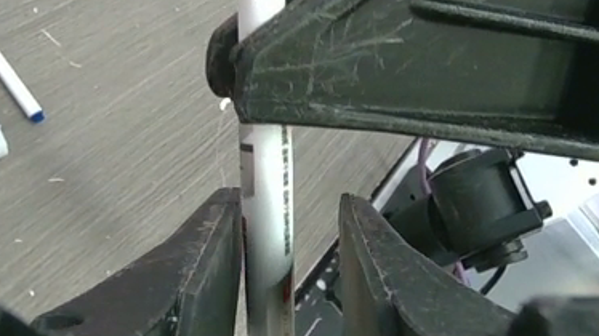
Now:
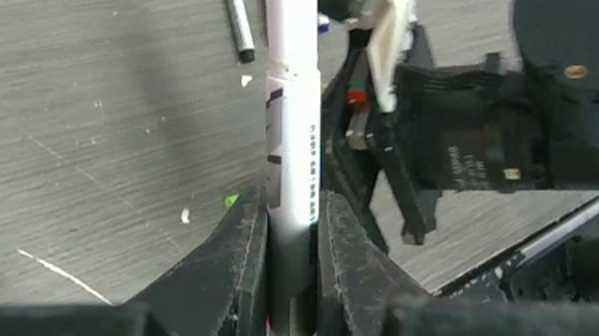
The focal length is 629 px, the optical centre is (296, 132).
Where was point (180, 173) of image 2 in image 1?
out of view
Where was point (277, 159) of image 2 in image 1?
moved
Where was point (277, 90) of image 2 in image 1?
moved
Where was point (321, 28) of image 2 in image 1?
[34, 118]
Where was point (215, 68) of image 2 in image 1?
out of view
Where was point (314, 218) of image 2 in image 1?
moved
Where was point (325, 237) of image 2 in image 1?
on the gripper
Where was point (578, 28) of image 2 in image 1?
moved
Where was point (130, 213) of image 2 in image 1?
out of view
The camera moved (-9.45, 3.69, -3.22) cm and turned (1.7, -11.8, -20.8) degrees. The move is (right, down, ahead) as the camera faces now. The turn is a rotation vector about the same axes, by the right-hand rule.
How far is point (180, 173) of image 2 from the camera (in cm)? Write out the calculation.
Match in image 1: out of view, so can't triangulate
Depth by eye ≈ 38.9 cm
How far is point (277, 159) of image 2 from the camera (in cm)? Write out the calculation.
Match in image 1: it moved, so can't triangulate
Depth by eye ≈ 11.5 cm
